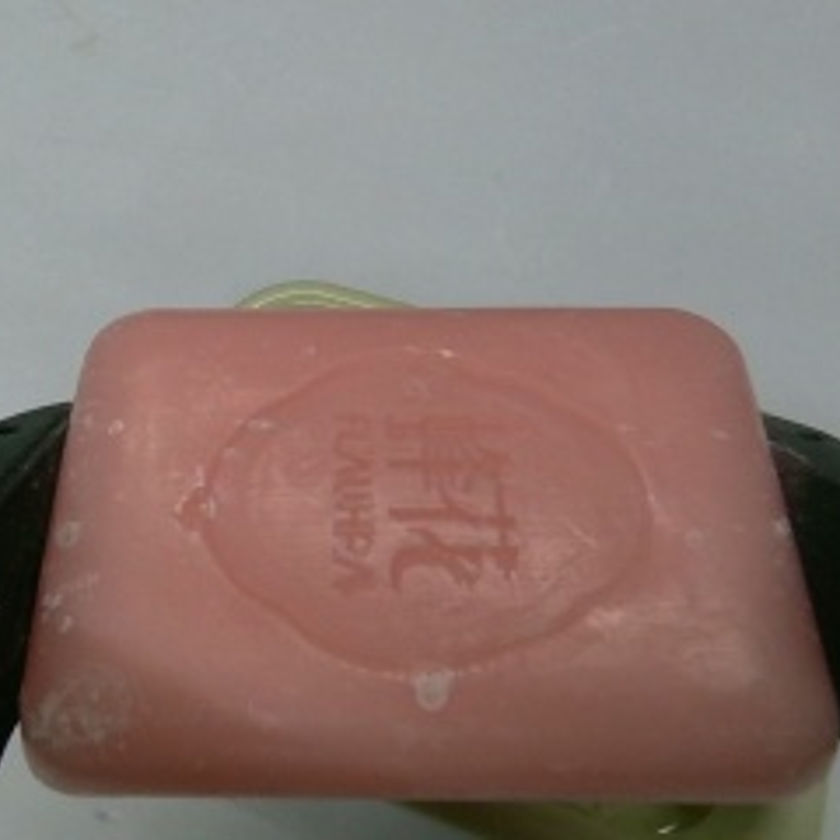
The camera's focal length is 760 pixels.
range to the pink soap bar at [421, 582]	0.071 m
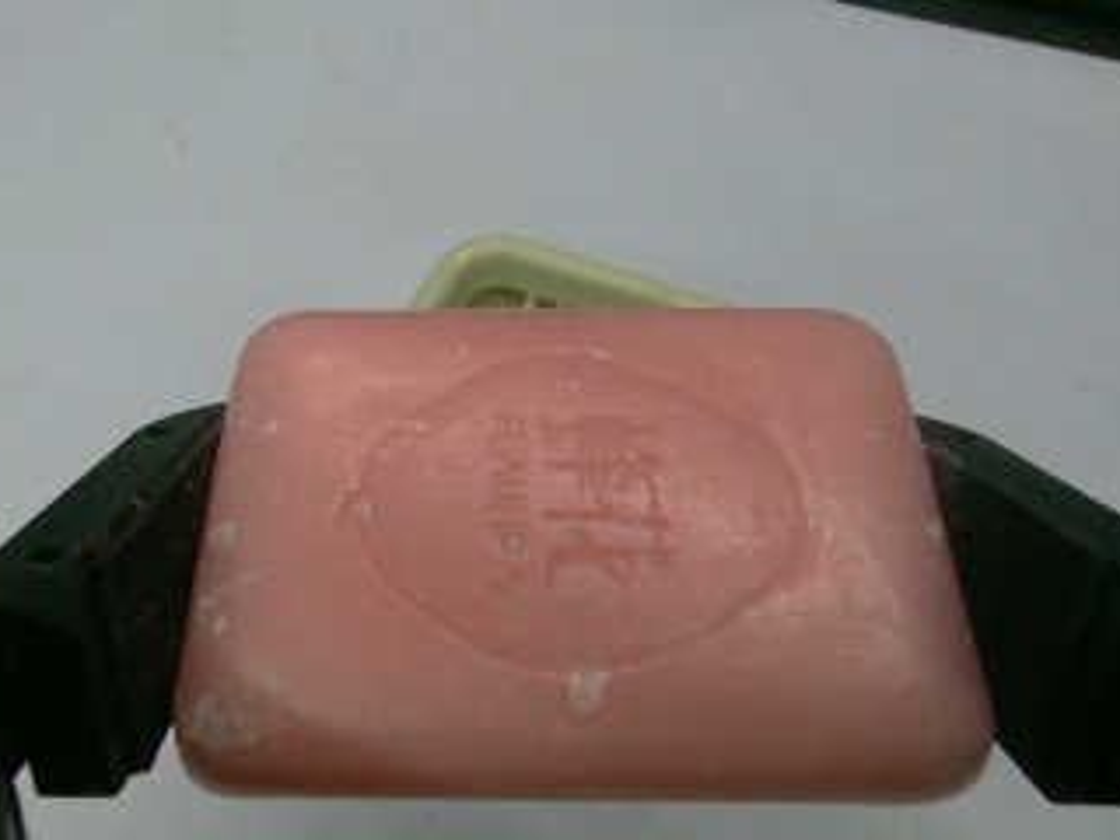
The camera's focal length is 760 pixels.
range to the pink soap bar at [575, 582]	0.071 m
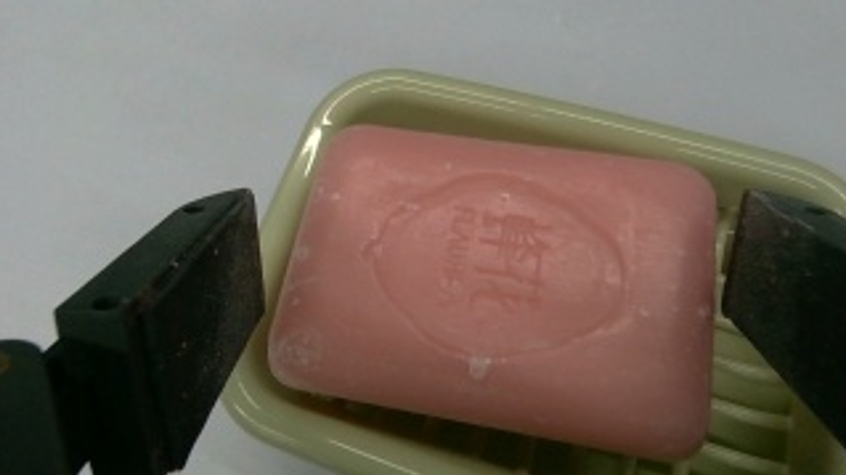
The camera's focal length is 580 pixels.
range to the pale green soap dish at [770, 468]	0.109 m
